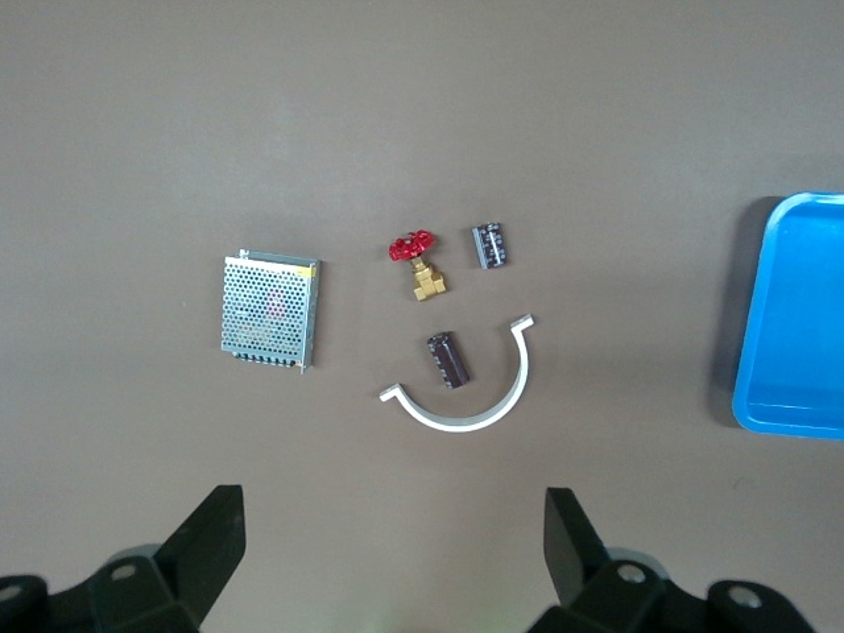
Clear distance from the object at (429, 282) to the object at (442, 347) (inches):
1.7 inches
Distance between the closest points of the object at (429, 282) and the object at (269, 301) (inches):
3.1 inches
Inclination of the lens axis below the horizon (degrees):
79°
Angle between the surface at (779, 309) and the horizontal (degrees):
0°
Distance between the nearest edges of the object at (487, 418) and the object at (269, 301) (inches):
3.6 inches
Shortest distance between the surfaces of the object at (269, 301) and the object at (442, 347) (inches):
5.2 inches
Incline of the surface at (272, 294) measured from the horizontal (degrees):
2°
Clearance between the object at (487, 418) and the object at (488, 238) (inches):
2.8 inches
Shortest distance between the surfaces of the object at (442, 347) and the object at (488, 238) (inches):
3.3 inches
